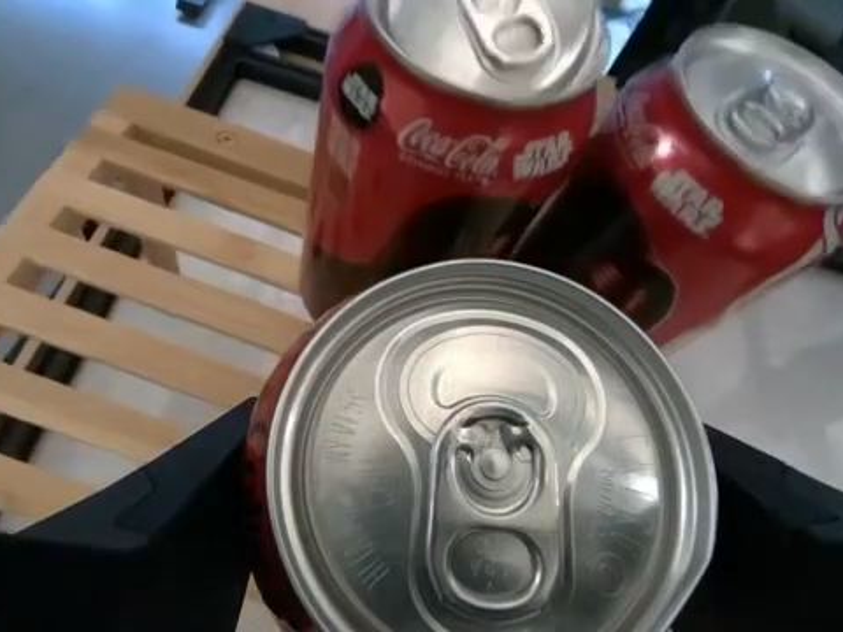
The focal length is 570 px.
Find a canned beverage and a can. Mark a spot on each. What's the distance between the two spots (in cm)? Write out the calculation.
Canned beverage: pixel (480, 459), depth ≈ 7.2 cm
Can: pixel (733, 169), depth ≈ 11.9 cm
Difference across the image ≈ 8.0 cm
Depth difference = 11.9 − 7.2 = 4.7 cm
Straight-line distance = √(difference across the image² + depth difference²) = √(8.0² + 4.7²) = 9.3 cm
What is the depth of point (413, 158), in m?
0.120
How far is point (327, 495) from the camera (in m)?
0.072
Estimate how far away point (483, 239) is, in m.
0.139
